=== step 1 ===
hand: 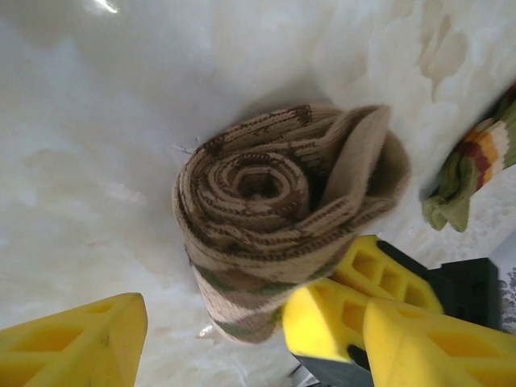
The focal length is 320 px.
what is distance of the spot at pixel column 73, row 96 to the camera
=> It's about 7.7 cm away.
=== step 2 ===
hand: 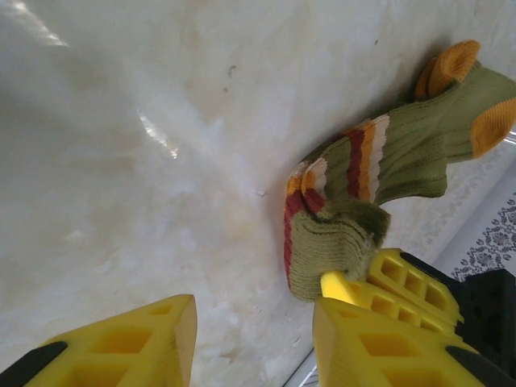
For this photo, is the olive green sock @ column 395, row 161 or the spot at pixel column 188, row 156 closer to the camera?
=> The spot at pixel column 188, row 156, it seems.
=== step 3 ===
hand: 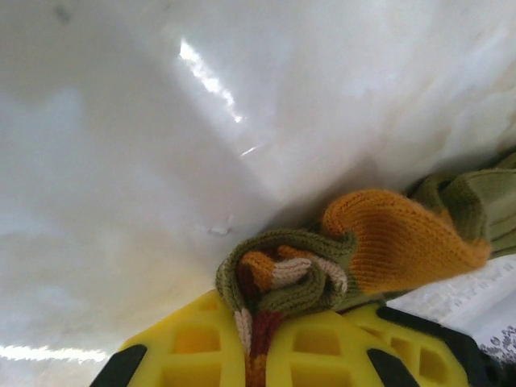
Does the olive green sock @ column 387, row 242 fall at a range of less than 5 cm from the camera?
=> No.
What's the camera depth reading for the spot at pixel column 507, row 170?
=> Roughly 11.2 cm.
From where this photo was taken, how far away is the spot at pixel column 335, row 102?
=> Its depth is about 6.7 cm.
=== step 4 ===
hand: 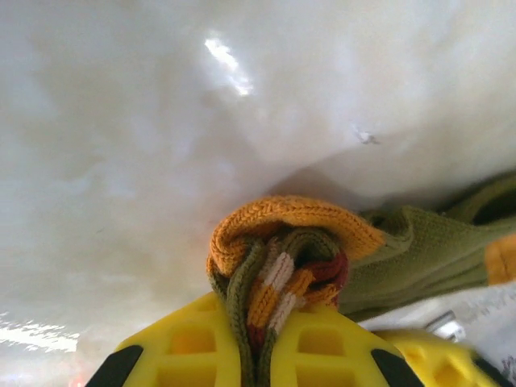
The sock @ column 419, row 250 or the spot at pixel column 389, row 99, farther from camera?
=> Looks like the sock @ column 419, row 250.
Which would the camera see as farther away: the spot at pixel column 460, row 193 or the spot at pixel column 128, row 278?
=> The spot at pixel column 460, row 193, it's more distant.
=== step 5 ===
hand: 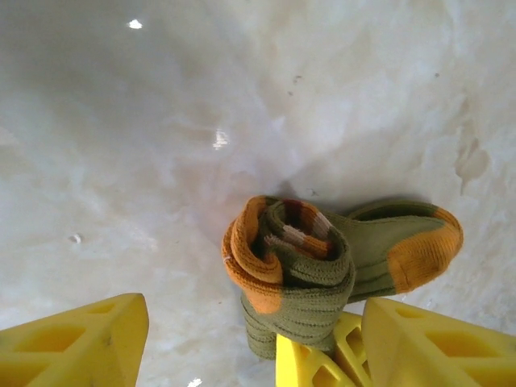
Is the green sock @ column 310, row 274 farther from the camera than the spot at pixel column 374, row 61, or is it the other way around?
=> The spot at pixel column 374, row 61.
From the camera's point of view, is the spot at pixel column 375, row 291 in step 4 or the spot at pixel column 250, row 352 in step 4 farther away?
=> Probably the spot at pixel column 375, row 291 in step 4.
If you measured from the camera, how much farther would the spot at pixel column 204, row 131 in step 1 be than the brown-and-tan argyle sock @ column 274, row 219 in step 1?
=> 2.1 cm, approximately.
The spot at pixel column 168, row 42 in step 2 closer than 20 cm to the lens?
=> Yes.
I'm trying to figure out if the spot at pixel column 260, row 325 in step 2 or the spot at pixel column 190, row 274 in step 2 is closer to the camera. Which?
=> The spot at pixel column 190, row 274 in step 2 is closer.
